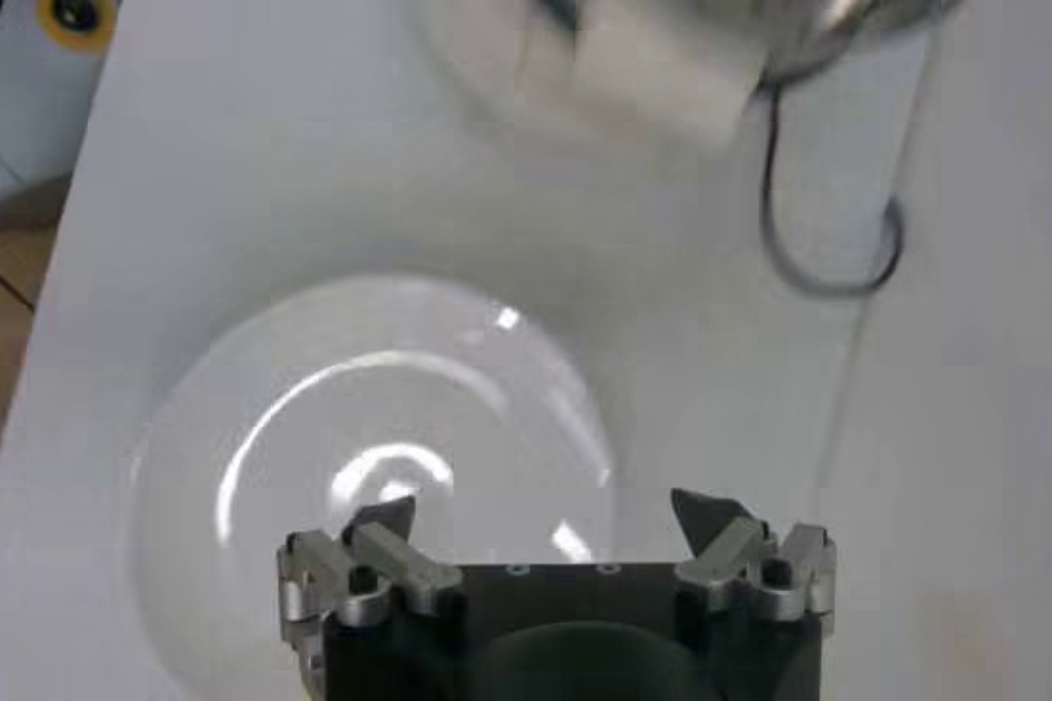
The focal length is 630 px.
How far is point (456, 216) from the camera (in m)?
0.437
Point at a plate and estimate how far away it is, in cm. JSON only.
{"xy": [393, 387], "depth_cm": 42.5}
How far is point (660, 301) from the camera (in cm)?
50.1
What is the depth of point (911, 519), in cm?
50.2
